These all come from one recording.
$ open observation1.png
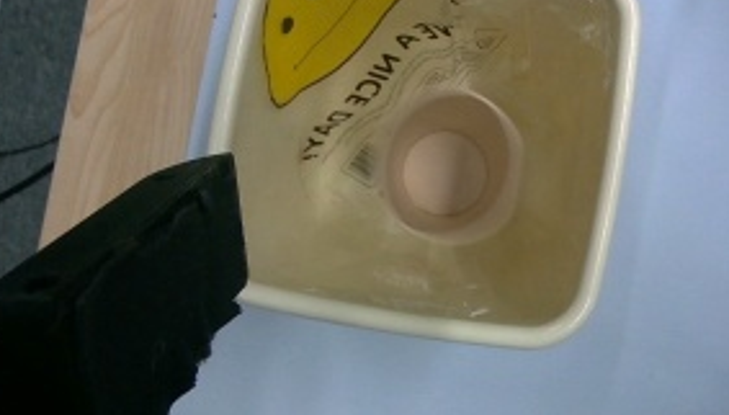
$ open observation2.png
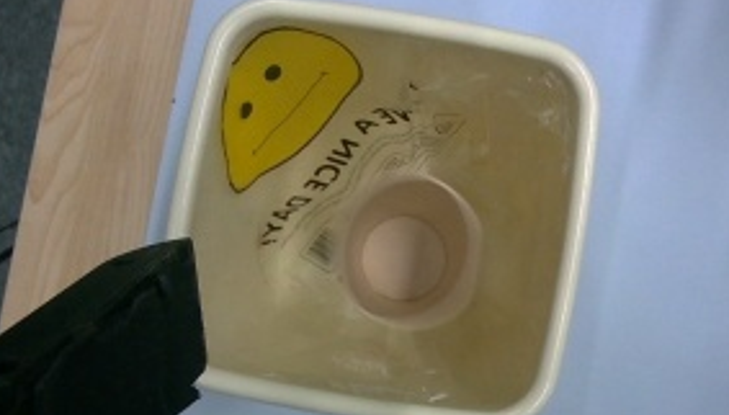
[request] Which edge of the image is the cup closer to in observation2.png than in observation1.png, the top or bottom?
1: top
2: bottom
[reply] 2: bottom
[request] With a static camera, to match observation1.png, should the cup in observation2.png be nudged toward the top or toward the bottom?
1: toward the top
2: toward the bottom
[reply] 1: toward the top
